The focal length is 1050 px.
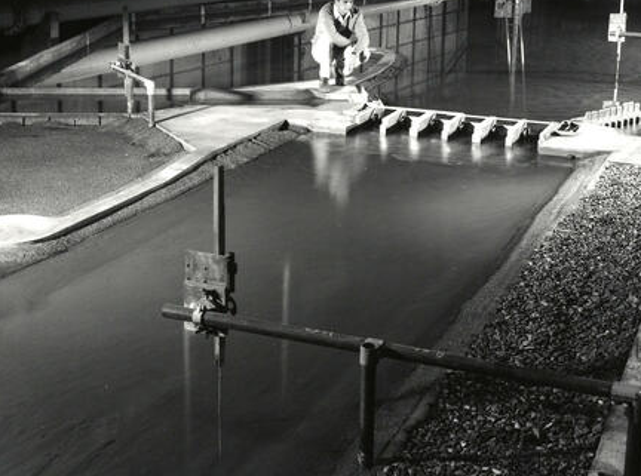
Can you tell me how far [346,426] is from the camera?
27.4ft

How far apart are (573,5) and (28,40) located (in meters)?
36.3

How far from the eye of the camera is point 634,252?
12.0 metres

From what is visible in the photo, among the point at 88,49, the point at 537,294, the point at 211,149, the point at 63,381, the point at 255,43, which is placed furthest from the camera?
the point at 255,43

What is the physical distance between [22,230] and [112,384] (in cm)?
403

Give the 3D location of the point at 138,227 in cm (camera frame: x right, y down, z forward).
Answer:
(-224, -13, 1291)

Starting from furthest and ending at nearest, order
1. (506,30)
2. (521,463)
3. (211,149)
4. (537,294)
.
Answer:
(506,30), (211,149), (537,294), (521,463)

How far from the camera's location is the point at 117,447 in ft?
26.3

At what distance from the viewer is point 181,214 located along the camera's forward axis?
13471mm

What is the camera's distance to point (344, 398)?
28.9 ft

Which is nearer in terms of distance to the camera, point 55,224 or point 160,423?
point 160,423

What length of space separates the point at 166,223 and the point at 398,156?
16.9ft

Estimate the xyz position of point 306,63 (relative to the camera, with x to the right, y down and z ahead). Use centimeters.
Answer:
(-40, -498, 2972)

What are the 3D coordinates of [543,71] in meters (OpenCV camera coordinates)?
(6.66, -4.95, 31.13)

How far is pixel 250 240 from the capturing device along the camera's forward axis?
12.6 metres

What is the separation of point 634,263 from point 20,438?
22.6 ft

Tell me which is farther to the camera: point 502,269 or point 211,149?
point 211,149

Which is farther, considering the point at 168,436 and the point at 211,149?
the point at 211,149

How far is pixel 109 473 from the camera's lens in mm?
7659

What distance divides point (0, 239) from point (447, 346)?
5509 millimetres

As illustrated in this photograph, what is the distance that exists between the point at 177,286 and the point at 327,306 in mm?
1638

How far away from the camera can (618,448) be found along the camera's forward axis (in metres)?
7.51

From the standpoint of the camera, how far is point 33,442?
8065mm
